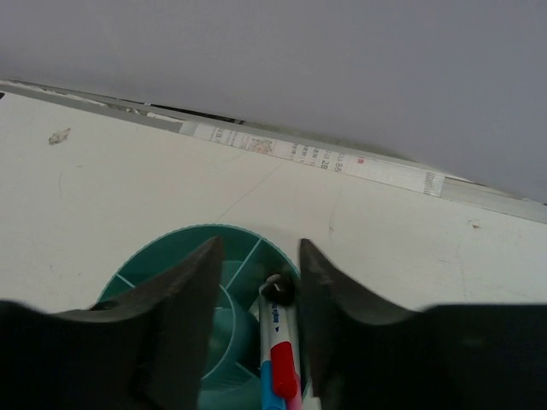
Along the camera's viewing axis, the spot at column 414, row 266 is 11.8 inches out.
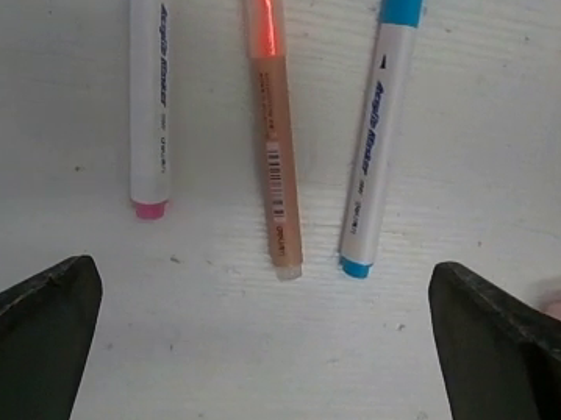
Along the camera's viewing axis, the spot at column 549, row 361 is 3.3 inches out.
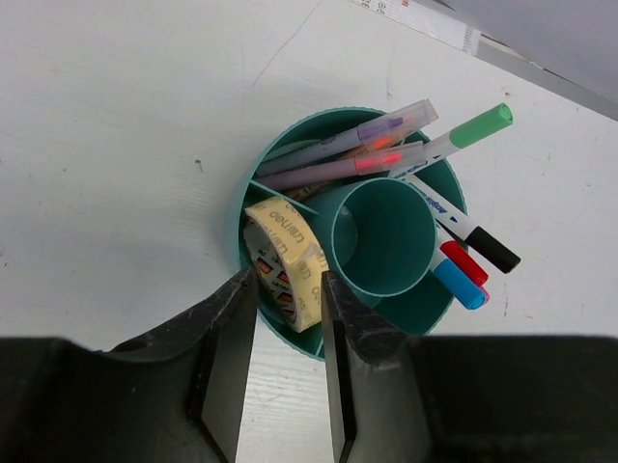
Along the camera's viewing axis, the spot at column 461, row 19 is 14.7 inches out.
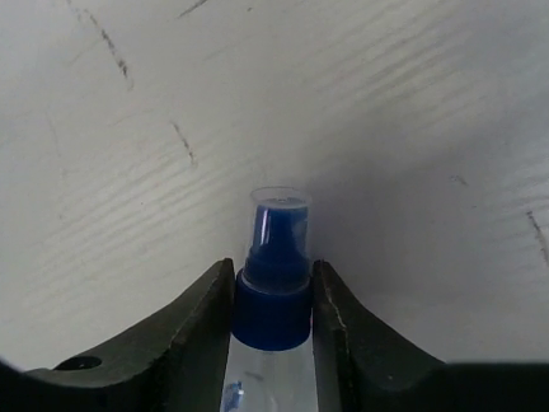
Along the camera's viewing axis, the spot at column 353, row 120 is 5.2 inches out.
